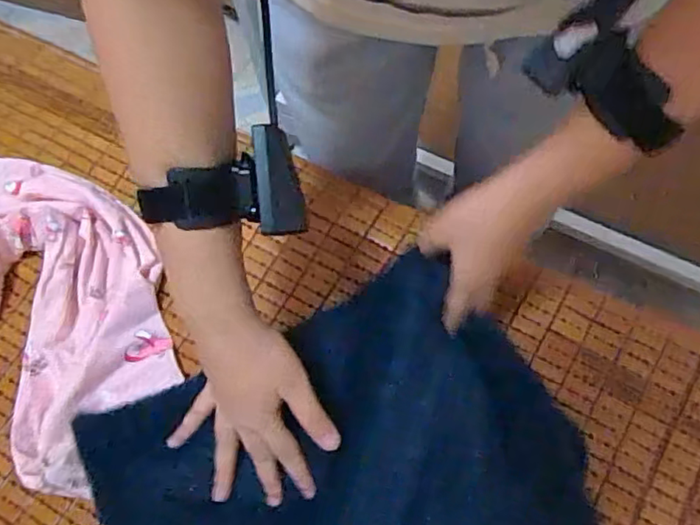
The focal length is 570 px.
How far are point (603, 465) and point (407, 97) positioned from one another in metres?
0.39

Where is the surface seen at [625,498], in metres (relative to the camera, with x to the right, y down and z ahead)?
(0.228, 0.195, 0.434)

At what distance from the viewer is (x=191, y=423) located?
0.44m

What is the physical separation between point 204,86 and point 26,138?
395 mm

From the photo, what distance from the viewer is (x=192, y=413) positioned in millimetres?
441

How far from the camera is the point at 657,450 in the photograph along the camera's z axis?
1.474ft

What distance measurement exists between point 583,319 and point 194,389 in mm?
344

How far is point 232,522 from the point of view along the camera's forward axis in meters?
0.43

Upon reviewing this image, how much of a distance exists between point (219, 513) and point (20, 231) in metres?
0.34

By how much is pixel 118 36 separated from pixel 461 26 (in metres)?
0.24

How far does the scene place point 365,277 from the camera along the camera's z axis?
21.16 inches

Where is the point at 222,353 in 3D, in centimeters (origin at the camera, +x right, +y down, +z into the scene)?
(-8.6, 6.4, 39.1)

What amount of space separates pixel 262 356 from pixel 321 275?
178mm

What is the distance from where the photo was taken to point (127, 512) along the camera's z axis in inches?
16.19

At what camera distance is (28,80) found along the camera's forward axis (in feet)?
2.26

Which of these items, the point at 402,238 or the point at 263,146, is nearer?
the point at 263,146

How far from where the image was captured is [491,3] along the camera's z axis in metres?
0.42

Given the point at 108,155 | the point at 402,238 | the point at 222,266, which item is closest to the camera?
the point at 222,266

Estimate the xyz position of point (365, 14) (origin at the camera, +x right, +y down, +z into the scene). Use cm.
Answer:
(1.4, -18.1, 45.8)

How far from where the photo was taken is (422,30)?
45.5cm

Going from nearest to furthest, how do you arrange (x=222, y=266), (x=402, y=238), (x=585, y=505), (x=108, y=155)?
(x=222, y=266) → (x=585, y=505) → (x=402, y=238) → (x=108, y=155)
